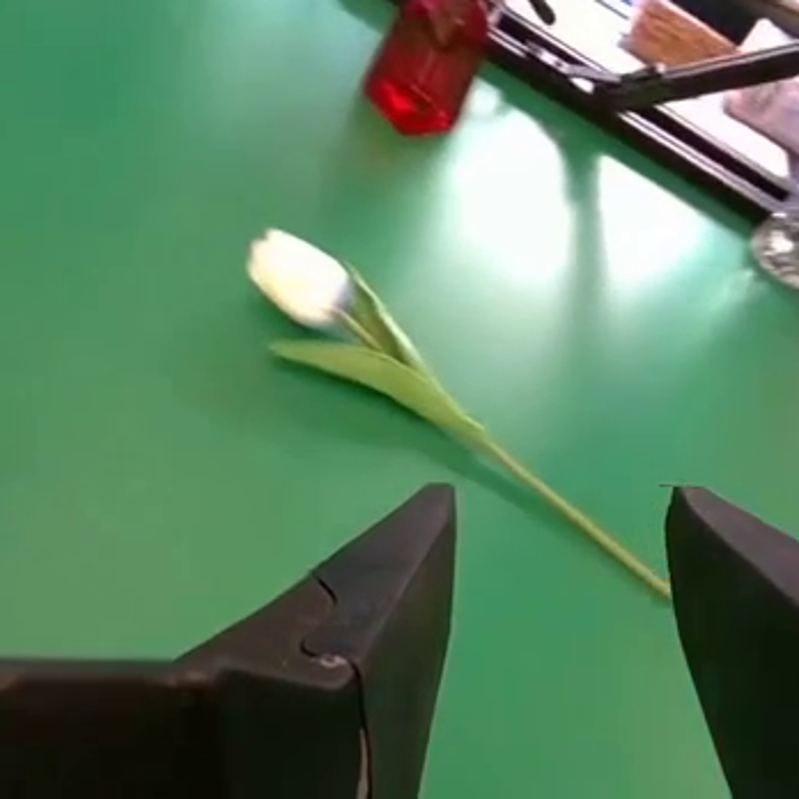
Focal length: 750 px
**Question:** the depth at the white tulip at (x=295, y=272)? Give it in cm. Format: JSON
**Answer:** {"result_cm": 33.0}

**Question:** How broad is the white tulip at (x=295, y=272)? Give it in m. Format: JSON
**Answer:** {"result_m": 0.032}

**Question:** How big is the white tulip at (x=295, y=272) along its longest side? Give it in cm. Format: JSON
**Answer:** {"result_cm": 5.2}

